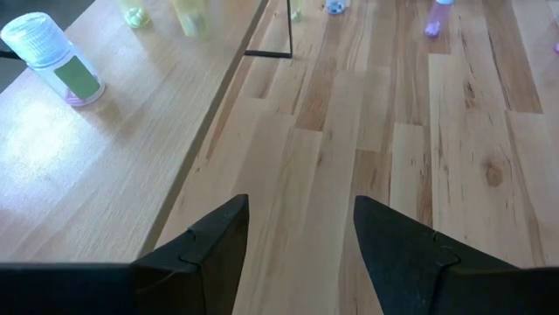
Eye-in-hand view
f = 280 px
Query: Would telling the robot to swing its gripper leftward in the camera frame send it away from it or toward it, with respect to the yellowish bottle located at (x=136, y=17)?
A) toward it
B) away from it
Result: A
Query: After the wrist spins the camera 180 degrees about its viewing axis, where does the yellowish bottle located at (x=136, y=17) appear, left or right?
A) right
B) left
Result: A
